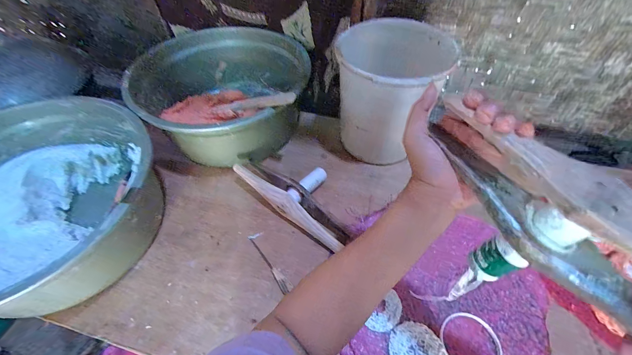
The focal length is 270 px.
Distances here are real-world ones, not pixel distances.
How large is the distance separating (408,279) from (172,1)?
0.877 metres

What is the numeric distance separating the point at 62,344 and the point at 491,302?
1.758 m

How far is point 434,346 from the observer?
430mm

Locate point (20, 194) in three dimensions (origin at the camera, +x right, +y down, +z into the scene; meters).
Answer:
(-0.593, 0.034, 0.547)

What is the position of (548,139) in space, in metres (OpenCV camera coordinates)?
(0.707, -0.117, 0.830)

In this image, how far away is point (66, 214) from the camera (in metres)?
0.590

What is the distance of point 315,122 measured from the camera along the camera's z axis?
0.766 meters

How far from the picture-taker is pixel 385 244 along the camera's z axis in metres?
0.284

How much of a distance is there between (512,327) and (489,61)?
640mm

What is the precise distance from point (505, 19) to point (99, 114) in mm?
955

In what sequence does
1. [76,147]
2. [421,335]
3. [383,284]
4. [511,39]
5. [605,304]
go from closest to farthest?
1. [605,304]
2. [383,284]
3. [421,335]
4. [76,147]
5. [511,39]

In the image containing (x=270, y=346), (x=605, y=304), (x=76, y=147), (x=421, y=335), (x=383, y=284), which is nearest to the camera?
(x=605, y=304)

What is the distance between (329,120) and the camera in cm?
77.0

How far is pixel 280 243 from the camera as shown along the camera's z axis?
1.841ft

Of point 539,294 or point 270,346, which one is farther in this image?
point 539,294

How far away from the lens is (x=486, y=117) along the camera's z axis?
0.226 metres

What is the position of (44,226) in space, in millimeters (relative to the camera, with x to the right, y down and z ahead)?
(-475, 86, 477)

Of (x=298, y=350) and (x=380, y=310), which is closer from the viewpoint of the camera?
(x=298, y=350)

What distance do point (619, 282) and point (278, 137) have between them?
0.654 meters

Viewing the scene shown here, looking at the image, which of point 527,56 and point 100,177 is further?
point 527,56

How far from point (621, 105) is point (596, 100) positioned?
56 millimetres

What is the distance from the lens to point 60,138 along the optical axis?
59.3cm

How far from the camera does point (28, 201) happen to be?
53.2 cm
